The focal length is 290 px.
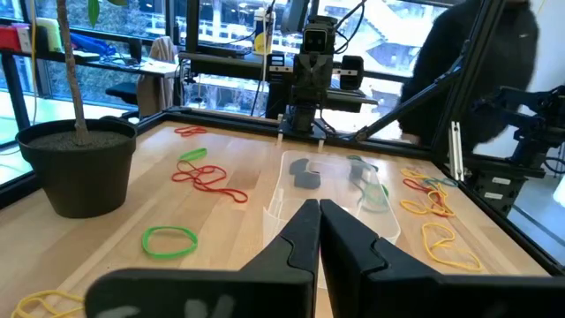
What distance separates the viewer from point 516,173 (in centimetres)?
74.4

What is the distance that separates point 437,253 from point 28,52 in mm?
2355

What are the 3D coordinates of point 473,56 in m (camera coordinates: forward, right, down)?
(0.665, 0.443, -0.247)

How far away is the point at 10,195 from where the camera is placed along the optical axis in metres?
0.362

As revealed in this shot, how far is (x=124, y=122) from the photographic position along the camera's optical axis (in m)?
0.404

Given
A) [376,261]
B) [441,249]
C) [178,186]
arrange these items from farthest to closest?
[178,186], [441,249], [376,261]

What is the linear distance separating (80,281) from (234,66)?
95.8 centimetres

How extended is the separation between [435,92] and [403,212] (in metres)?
0.394

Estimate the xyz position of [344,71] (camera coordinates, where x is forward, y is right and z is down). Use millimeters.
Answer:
(562, 118, -178)

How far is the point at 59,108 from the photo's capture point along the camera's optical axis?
9.699 ft

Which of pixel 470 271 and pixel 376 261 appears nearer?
pixel 376 261

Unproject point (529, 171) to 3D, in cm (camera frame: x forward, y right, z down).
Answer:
(74.1, 64.1, 2.5)

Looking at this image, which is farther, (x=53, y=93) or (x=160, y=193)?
(x=53, y=93)

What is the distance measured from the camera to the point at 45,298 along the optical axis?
0.250 meters

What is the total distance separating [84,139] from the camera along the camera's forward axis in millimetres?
352

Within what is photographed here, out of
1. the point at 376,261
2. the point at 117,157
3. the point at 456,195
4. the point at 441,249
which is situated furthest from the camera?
the point at 456,195

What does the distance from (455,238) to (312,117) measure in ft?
1.409

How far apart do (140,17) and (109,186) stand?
10.007ft

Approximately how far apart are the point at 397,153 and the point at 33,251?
740 mm

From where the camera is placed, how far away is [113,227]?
1.140 ft

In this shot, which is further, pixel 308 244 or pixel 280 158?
pixel 280 158

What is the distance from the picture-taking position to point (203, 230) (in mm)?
366

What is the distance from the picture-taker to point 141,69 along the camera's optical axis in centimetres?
189.1
